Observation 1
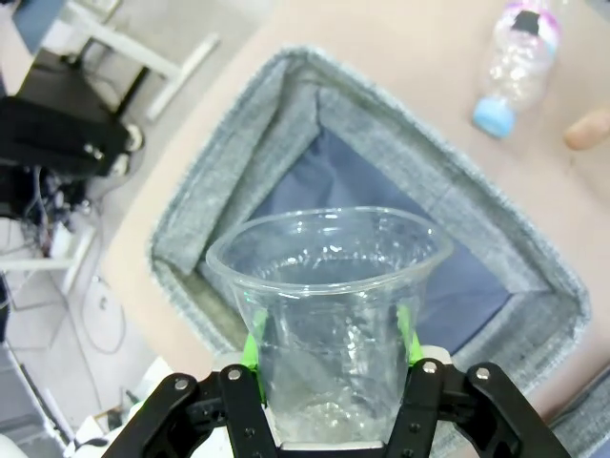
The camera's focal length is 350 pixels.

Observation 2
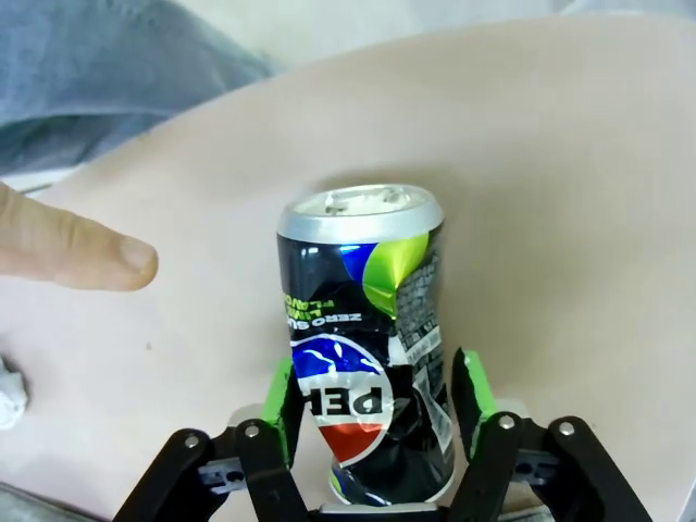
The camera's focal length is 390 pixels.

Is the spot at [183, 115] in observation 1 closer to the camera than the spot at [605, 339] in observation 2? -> No
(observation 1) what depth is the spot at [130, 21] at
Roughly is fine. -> 157 cm
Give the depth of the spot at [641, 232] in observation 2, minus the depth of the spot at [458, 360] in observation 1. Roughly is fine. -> -12 cm
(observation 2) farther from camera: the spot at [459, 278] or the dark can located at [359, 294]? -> The spot at [459, 278]
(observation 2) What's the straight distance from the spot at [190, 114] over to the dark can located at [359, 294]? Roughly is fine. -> 10 cm
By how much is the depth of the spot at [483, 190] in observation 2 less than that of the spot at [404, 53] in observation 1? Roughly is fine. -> 14 cm
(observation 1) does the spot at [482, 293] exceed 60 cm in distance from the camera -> No
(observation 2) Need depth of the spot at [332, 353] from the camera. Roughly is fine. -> 12 cm
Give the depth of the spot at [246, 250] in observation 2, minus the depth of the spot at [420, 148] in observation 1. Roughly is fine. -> -9 cm
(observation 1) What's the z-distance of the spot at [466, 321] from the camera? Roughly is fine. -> 26 cm
